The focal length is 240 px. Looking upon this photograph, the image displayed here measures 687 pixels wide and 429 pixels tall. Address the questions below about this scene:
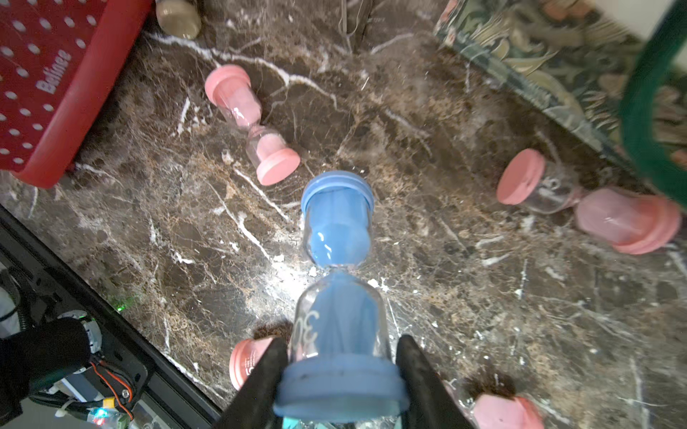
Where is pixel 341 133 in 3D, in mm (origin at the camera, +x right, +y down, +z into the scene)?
(0, -75, 242)

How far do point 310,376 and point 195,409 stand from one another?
1.048 feet

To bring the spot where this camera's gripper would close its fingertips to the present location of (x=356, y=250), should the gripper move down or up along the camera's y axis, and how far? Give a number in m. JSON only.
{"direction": "up", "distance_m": 0.033}

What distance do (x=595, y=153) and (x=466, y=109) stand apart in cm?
11.0

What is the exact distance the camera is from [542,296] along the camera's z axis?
213mm

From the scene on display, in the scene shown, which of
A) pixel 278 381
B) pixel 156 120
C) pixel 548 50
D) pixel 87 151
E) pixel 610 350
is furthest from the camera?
pixel 87 151

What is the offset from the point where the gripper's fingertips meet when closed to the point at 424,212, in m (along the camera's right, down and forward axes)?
(0.077, -0.051, 0.134)

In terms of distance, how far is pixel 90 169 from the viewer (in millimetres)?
302

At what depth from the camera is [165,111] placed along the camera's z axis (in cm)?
28.0

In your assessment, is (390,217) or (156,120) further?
(156,120)

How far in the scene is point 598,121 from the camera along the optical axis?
196 millimetres

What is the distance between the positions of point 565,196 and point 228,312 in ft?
1.08

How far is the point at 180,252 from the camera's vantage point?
0.28 m

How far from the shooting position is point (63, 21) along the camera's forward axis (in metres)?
0.22

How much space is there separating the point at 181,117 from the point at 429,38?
0.906 ft

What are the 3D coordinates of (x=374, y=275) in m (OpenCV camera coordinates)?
(0.032, 0.058, 0.239)

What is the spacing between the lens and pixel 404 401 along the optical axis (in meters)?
0.07

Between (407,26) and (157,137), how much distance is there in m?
0.29

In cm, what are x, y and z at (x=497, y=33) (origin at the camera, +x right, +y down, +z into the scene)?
(13.1, -14.1, 20.3)

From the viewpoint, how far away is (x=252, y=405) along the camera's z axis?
6.3cm

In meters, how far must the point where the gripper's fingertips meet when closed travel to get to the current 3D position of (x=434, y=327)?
0.17

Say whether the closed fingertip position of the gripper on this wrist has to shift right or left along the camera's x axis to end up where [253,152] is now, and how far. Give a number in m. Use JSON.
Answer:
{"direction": "left", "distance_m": 0.085}

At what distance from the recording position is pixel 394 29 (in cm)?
23.0

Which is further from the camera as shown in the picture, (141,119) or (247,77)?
(141,119)

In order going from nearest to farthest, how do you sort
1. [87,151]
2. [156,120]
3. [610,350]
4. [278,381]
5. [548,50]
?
1. [278,381]
2. [548,50]
3. [610,350]
4. [156,120]
5. [87,151]
